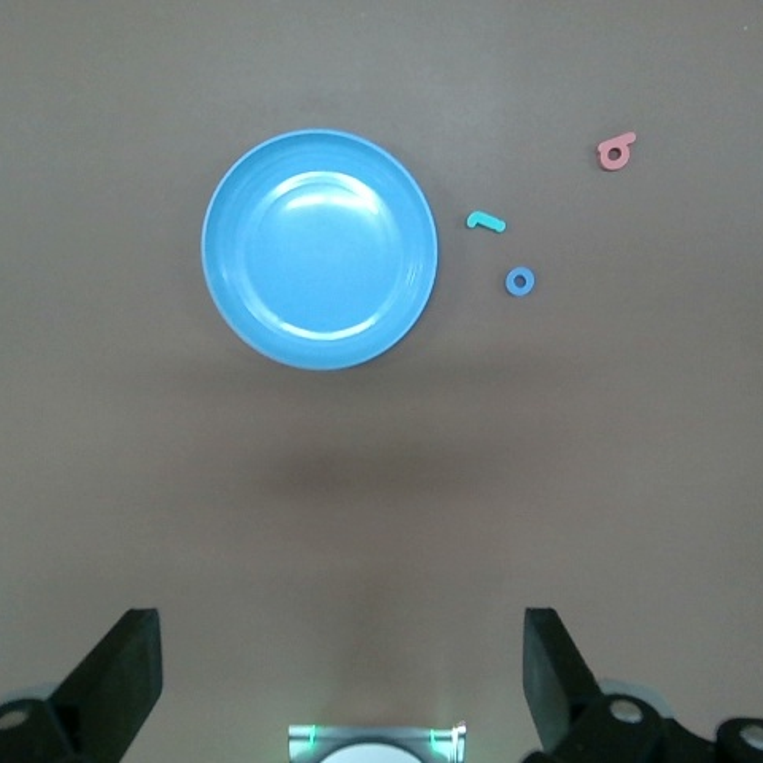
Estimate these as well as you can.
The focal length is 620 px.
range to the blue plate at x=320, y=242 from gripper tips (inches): 16.2
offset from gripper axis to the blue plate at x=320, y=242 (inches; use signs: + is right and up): [-1.7, 6.1]
